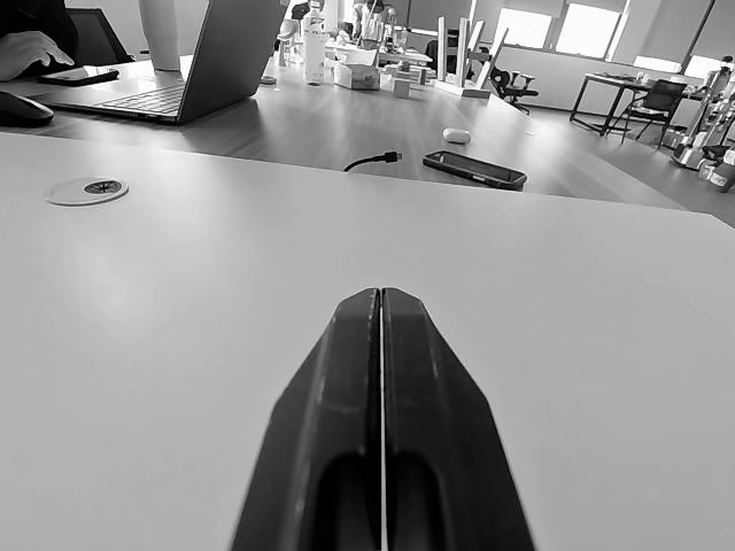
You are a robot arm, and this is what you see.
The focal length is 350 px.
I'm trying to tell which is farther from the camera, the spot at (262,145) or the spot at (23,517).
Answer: The spot at (262,145)
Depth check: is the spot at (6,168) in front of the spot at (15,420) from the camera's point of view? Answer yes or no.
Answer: No
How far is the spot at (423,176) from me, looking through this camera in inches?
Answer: About 20.3 in
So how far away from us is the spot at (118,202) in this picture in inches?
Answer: About 12.1 in
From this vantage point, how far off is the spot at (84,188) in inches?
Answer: About 12.4 in
